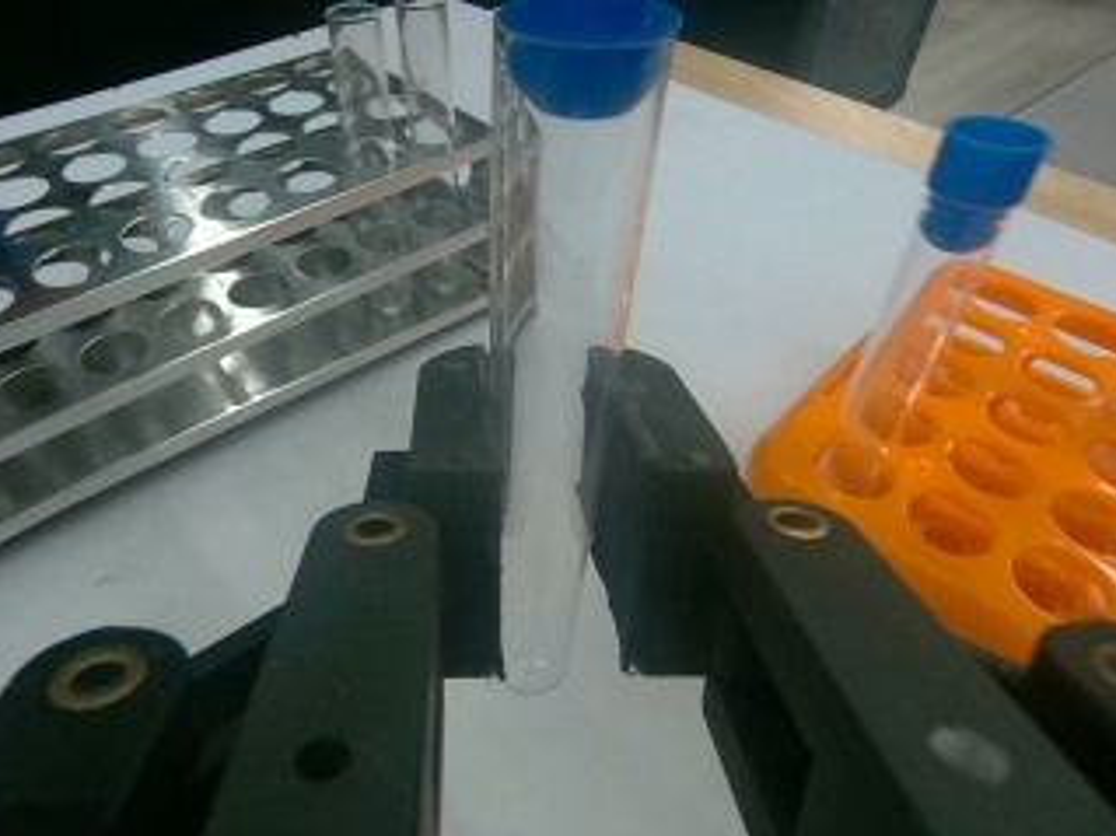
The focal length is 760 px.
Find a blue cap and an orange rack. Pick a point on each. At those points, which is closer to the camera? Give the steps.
Blue cap: pixel (995, 148), depth ≈ 12.3 cm
Orange rack: pixel (1030, 519), depth ≈ 16.4 cm
Depths: 12.3 < 16.4
Answer: blue cap
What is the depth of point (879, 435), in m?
0.17
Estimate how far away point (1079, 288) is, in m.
0.30
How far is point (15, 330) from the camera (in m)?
0.18
